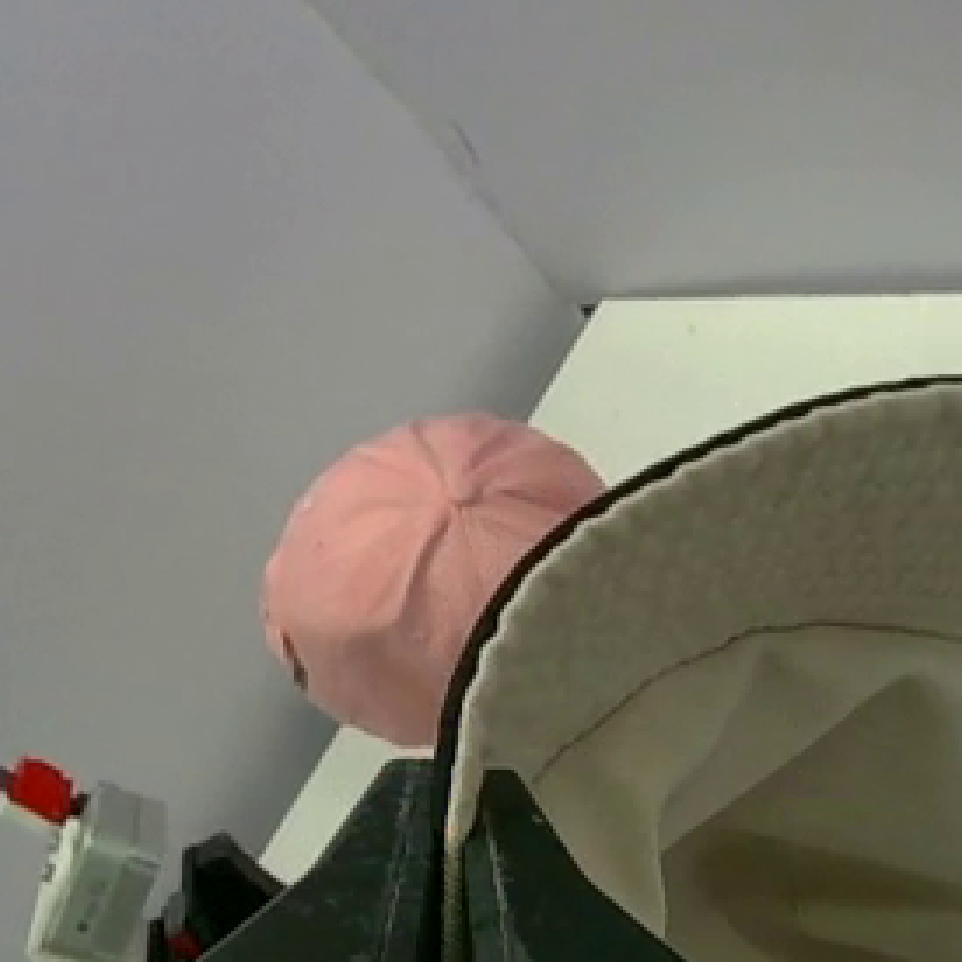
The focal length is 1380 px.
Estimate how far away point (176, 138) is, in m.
0.866
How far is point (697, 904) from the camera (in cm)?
18.4
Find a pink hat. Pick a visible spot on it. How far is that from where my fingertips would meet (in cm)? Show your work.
Where the fingertips would meet: at (427, 771), depth ≈ 14.9 cm
Pink hat: at (404, 540), depth ≈ 62.2 cm
Forward = object depth - fingertip depth = 62.2 - 14.9 = 47.3 cm
Right of the fingertips ≈ -2.0 cm
Down from the fingertips ≈ -4.4 cm
Straight-line distance = √(forward² + right² + down²) = √(47.3² + (-2.0)² + (-4.4)²) = 47.5 cm
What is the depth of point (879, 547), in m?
0.164
